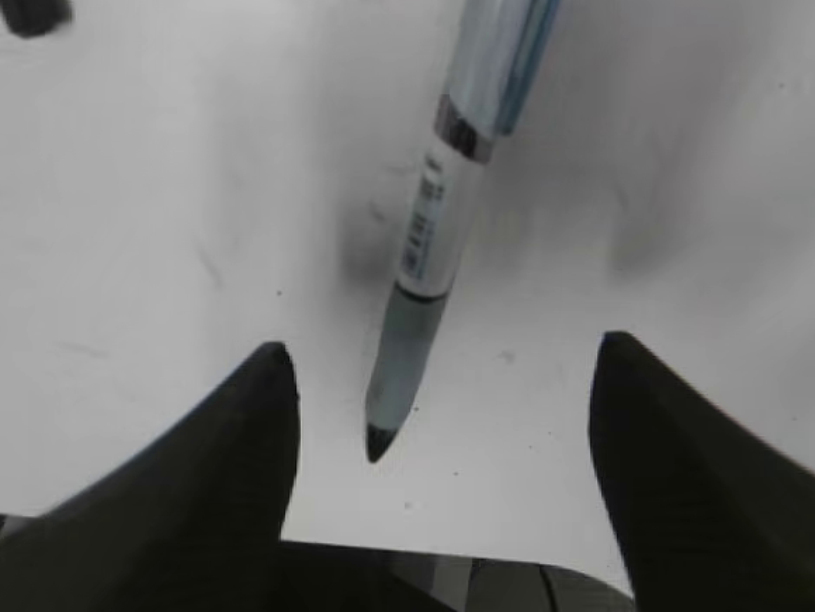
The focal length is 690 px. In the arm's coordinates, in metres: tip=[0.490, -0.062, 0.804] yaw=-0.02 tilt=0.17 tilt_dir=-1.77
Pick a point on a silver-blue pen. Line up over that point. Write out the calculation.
Silver-blue pen: pixel (450, 206)
Spot straight below the gripper: (447, 305)
Offset right in the image ~ 0.000 m
Offset up in the image ~ 0.025 m
Image right, in the arm's axes = (cos(yaw), sin(yaw)) = (cos(-0.02), sin(-0.02)) = (1.000, -0.020)
Image up, in the arm's axes = (-sin(yaw), cos(yaw)) = (0.020, 1.000)
Move = offset right * image right + offset up * image up = 0.000 * (1.000, -0.020) + 0.025 * (0.020, 1.000) = (0.001, 0.025) m
Goal = tip + move = (0.490, -0.062) + (0.001, 0.025) = (0.491, -0.037) m
Distance to move = sqrt(0.001**2 + 0.025**2) = 0.025 m
Lined up before moving (within 0.02 m)? 0.025 >= 0.02, so no
